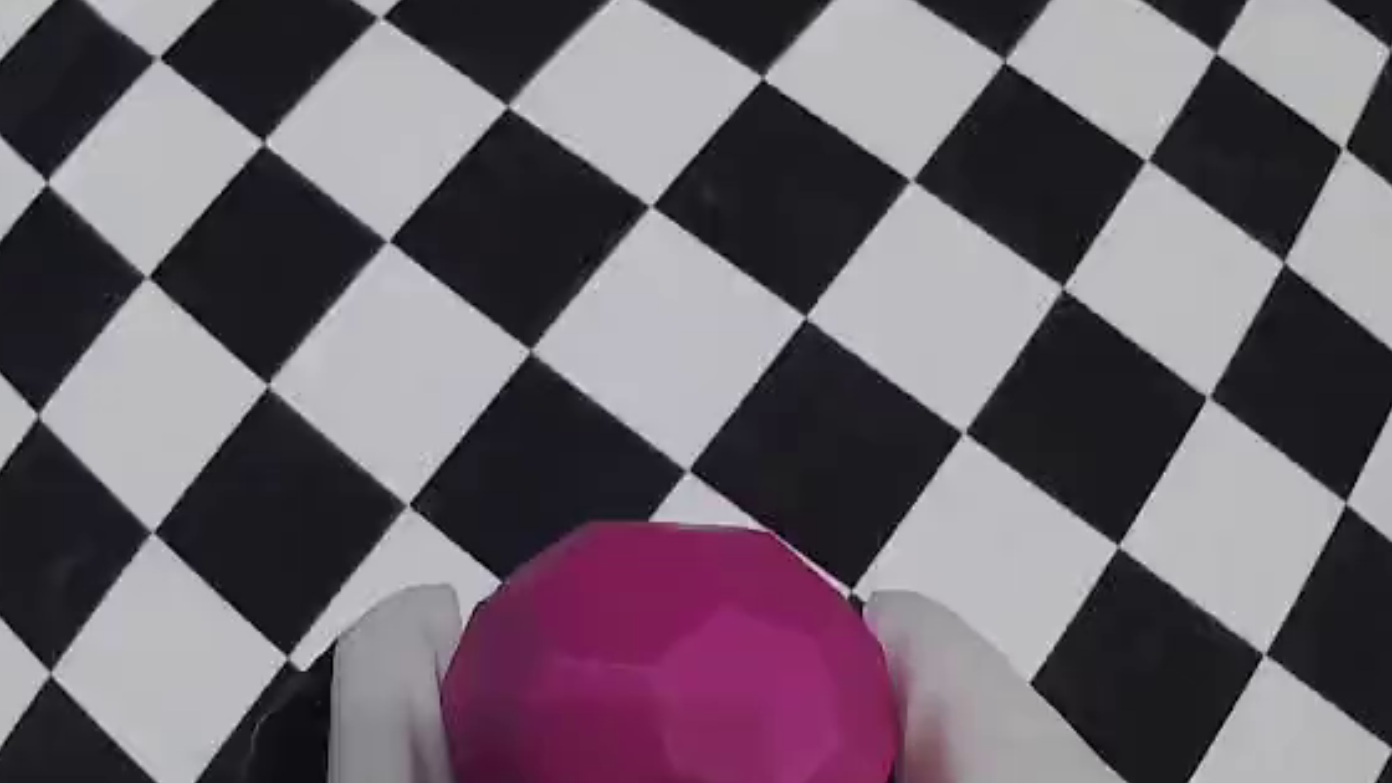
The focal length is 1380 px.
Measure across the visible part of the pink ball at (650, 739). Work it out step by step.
Real size: about 3.5 cm
Opposite edges: (448, 739), (896, 739)
Size in the image = 896 - 448 = 448 px
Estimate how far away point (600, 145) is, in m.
0.145
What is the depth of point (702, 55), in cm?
14.8
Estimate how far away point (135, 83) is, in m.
0.144
